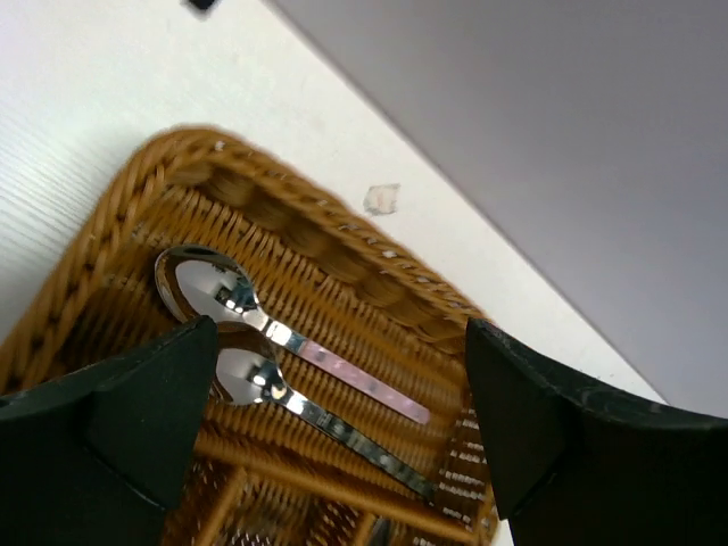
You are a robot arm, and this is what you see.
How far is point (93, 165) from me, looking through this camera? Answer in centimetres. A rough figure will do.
22 centimeters
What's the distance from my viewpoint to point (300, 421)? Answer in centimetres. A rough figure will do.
27 centimeters
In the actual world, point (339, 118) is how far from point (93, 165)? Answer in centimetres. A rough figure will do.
15 centimeters
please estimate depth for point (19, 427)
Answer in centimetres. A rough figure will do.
6 centimeters
